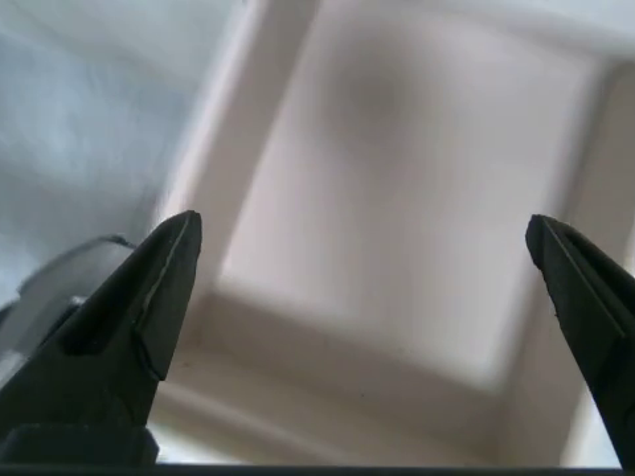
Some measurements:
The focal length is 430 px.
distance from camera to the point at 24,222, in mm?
Maybe 883 mm.

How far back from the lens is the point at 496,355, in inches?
About 17.6 in from the camera.

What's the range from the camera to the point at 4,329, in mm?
The camera is 627 mm from the point at 4,329.

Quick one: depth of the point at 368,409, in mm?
Estimated at 447 mm.

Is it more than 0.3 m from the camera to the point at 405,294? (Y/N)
Y.

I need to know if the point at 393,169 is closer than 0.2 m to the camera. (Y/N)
N.

